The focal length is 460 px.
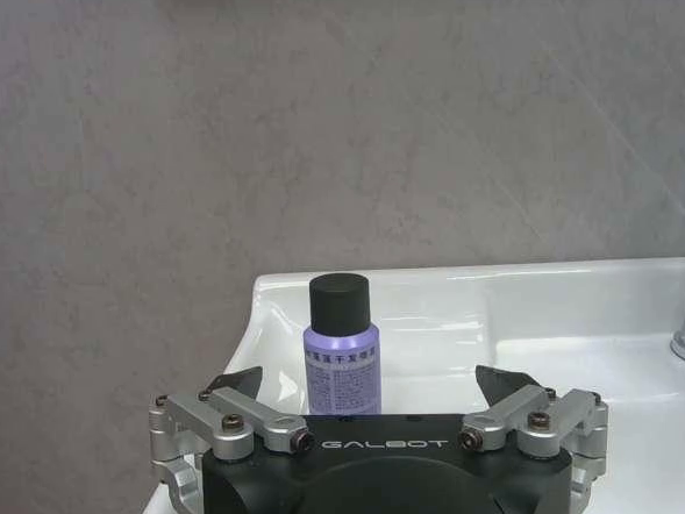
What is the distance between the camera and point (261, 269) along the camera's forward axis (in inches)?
17.13

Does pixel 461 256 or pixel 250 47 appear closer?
pixel 250 47

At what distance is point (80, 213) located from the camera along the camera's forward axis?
42.6 centimetres

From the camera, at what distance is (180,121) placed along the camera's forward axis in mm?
400

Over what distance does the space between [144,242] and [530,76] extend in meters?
0.37

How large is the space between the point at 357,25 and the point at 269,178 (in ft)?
0.48

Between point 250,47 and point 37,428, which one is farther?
point 37,428

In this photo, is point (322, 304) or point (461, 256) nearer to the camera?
point (322, 304)

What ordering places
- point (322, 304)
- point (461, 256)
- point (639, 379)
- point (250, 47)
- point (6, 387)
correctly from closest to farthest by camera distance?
point (322, 304)
point (639, 379)
point (250, 47)
point (461, 256)
point (6, 387)

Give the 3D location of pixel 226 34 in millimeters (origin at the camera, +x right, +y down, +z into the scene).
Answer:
(-96, -184, 379)

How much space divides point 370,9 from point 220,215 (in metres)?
0.22

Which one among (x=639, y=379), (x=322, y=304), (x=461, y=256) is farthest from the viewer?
(x=461, y=256)

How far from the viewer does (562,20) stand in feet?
1.20

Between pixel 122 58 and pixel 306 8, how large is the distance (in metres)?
0.16

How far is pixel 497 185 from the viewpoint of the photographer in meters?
0.40

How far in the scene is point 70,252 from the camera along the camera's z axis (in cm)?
43.9

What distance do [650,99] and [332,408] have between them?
14.34 inches

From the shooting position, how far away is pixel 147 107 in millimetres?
397

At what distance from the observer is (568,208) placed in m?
0.41

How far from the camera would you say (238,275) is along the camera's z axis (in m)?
0.44

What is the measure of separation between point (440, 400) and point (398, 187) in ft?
0.61

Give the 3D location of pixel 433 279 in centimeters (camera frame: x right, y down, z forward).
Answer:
(8.2, 2.0, 40.7)

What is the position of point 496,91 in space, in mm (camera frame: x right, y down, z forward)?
(129, -138, 381)
